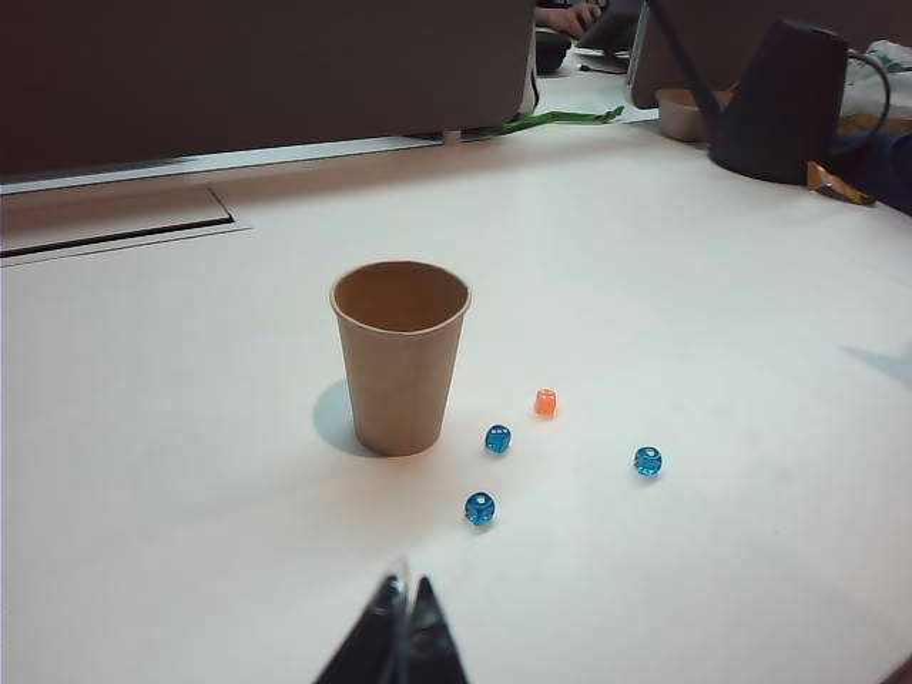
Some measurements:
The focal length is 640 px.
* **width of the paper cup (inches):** 2.4
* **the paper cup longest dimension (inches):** 4.3
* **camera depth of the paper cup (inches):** 12.4
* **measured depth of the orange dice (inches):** 16.1
